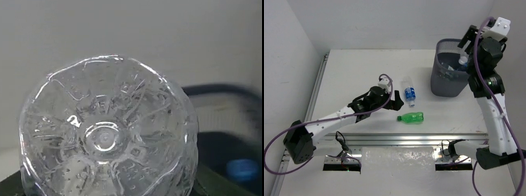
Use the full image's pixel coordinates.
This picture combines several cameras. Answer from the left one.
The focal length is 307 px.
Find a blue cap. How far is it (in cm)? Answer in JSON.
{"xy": [244, 169], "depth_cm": 47.9}
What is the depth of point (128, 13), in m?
0.640
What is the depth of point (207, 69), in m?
0.776
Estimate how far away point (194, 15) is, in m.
0.671
